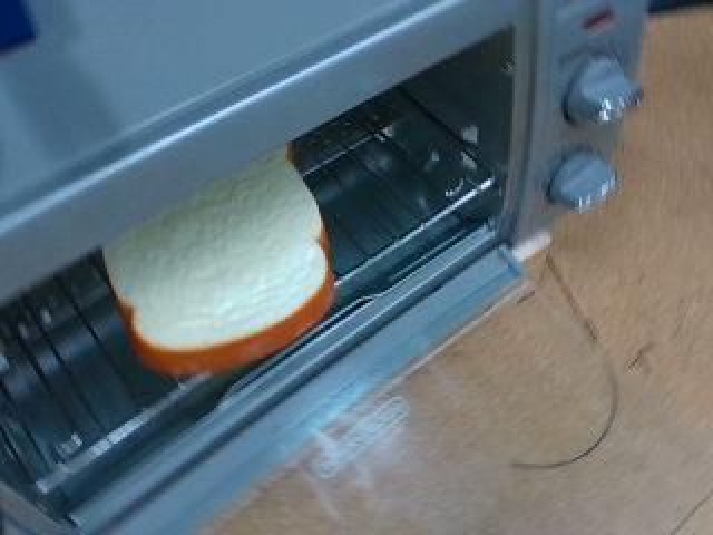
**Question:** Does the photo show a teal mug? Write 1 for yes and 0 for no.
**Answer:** 0

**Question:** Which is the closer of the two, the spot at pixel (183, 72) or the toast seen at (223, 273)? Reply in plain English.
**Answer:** Of the spot at pixel (183, 72) and the toast seen at (223, 273), the shallower in depth is the spot at pixel (183, 72).

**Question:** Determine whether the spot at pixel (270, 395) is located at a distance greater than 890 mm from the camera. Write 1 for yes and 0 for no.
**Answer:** 0

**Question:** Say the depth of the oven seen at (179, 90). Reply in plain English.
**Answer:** Measured from the camera, the oven seen at (179, 90) is 244 mm away.

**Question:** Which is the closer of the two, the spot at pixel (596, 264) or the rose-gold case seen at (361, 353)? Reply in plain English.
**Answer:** I'd need a view that shows the rose-gold case, and this one doesn't.

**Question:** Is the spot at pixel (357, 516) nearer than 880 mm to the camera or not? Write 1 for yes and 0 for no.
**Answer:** 1

